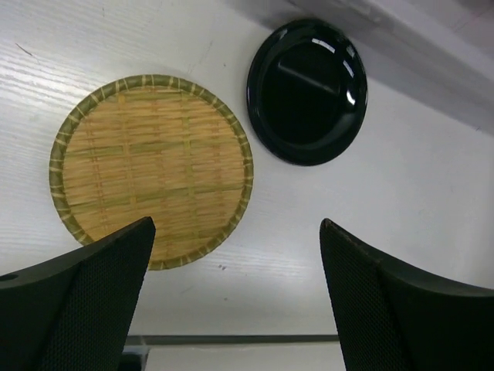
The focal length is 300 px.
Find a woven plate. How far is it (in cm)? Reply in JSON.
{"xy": [151, 146], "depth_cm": 27.7}
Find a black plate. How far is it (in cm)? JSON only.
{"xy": [307, 80], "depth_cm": 32.4}
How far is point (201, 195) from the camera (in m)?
0.302
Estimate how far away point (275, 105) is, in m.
0.315
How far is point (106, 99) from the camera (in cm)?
24.8
